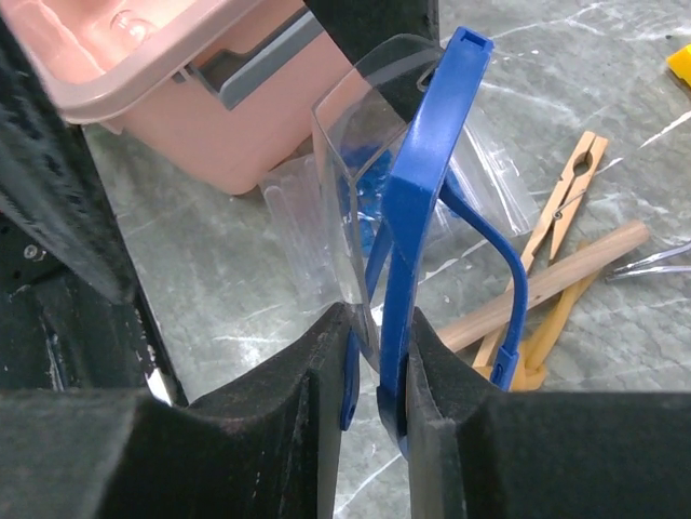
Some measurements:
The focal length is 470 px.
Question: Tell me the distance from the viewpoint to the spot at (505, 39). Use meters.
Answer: About 0.330 meters.

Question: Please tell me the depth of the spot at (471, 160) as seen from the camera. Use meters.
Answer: About 0.281 meters.

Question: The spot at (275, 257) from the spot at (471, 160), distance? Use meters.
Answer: About 0.142 meters.

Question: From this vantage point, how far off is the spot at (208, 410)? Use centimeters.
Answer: About 7.1 centimeters.

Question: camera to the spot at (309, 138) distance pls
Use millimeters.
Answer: About 327 millimeters.

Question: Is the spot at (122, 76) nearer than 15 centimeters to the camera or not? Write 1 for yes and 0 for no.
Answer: 0

